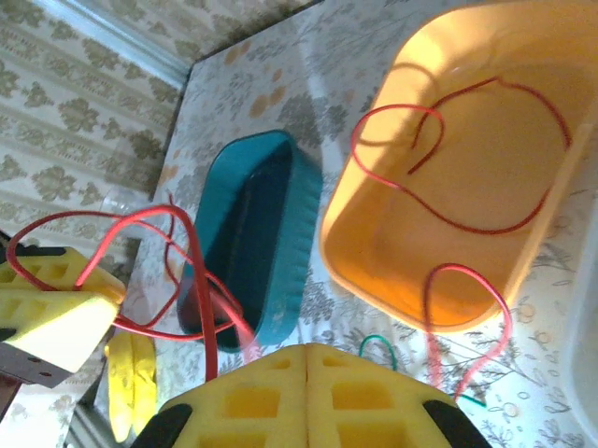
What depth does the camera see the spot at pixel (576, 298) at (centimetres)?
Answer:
19.1
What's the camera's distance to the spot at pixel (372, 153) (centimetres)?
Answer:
33.2
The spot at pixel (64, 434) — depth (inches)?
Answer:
27.6
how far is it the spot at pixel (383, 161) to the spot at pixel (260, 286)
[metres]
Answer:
0.213
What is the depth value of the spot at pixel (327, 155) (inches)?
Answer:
17.2
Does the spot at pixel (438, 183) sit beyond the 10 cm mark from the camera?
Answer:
yes
